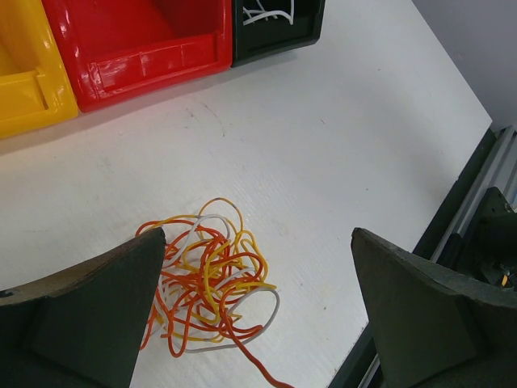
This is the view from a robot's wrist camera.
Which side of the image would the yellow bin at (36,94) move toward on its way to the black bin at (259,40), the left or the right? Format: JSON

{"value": "right"}

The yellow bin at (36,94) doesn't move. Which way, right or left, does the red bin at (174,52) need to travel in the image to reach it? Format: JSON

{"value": "left"}

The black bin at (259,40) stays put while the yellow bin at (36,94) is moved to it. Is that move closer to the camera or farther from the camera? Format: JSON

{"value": "farther"}

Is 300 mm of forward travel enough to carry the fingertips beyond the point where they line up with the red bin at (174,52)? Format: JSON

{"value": true}

